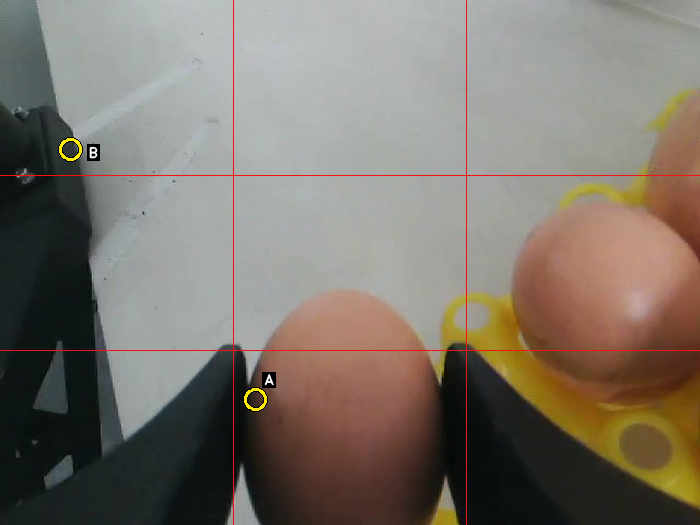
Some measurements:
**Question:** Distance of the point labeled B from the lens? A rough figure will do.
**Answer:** approx. 33 centimeters

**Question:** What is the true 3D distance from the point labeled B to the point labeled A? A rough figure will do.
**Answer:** approx. 28 centimeters

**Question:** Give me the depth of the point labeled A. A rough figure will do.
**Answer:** approx. 10 centimeters

